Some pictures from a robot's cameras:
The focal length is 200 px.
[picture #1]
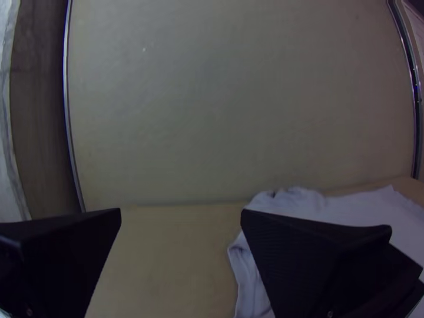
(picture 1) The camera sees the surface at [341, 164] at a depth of 0.610 m.
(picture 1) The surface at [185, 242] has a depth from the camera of 0.406 m.
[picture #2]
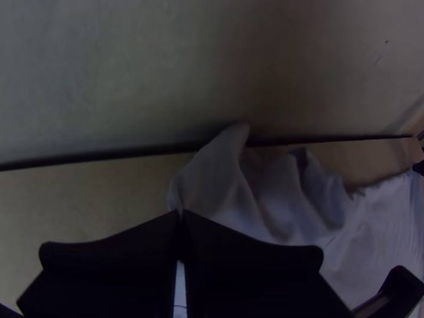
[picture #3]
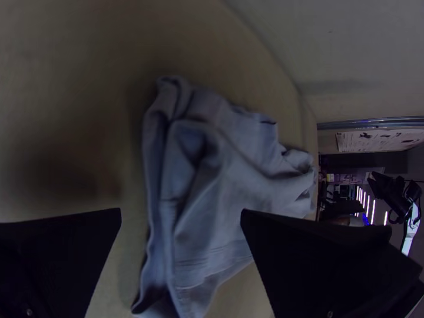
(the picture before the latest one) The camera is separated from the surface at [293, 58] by 0.135 m.
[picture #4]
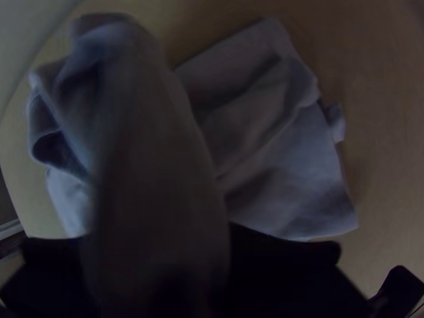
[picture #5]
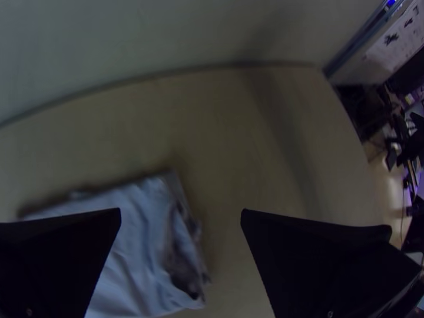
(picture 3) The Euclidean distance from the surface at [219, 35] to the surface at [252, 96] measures 0.106 m.
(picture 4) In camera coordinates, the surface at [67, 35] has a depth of 0.204 m.
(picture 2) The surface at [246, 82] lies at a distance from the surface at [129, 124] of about 0.102 m.
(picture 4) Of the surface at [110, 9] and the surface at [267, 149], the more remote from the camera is the surface at [110, 9].
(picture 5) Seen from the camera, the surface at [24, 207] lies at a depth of 0.227 m.
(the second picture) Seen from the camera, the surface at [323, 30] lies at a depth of 0.111 m.
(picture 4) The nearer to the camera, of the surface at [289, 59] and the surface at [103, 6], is the surface at [289, 59].
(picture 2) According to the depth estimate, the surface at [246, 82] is 0.150 m from the camera.
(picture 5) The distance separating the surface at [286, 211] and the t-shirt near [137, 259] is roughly 0.292 m.
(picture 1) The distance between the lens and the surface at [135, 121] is 0.552 m.
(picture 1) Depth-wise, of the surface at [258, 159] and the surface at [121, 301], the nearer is the surface at [121, 301].
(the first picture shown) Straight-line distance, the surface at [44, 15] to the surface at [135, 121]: 0.523 m.
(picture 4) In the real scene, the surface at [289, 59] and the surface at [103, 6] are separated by 0.243 m, point to point.
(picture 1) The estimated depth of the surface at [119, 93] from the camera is 0.531 m.
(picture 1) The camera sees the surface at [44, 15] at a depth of 0.367 m.
